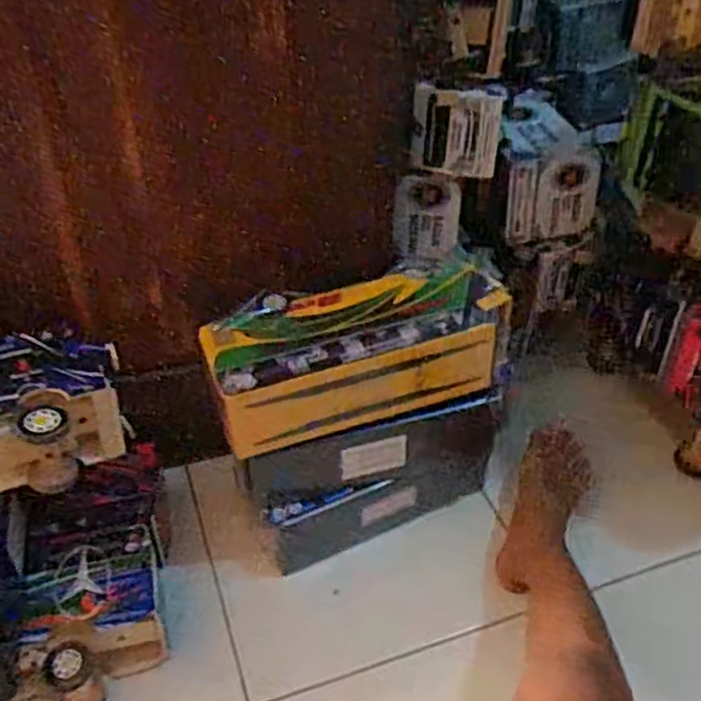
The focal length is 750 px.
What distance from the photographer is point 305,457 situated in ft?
2.919

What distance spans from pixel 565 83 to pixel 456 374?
88.3 centimetres

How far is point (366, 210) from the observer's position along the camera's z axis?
1038 mm

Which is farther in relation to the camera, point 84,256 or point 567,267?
point 567,267

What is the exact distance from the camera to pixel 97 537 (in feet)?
2.913

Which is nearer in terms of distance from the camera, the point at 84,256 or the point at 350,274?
the point at 84,256

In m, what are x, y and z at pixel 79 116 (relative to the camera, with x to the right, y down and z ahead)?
(-0.282, -0.243, 0.780)

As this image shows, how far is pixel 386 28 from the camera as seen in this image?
0.917 metres

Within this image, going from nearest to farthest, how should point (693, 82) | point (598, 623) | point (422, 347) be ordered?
1. point (598, 623)
2. point (422, 347)
3. point (693, 82)

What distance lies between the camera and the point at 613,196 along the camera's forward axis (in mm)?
1099

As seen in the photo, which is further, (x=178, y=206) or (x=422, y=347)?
(x=178, y=206)

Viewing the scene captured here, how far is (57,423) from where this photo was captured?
30.74 inches

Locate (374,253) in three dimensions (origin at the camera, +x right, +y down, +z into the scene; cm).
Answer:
(3.4, -13.7, 105.7)

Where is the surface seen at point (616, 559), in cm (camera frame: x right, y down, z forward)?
(39.0, 30.6, 109.3)

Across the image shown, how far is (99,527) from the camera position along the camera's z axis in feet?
2.953

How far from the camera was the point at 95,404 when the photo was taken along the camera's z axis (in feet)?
2.704

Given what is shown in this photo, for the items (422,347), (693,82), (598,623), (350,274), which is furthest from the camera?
(350,274)

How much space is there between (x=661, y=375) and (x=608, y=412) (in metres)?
0.101

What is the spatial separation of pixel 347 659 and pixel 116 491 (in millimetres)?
372

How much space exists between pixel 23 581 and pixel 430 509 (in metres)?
0.500

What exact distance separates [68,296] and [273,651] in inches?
19.88

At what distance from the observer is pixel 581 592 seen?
2.434 ft

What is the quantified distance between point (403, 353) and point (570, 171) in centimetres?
43.5
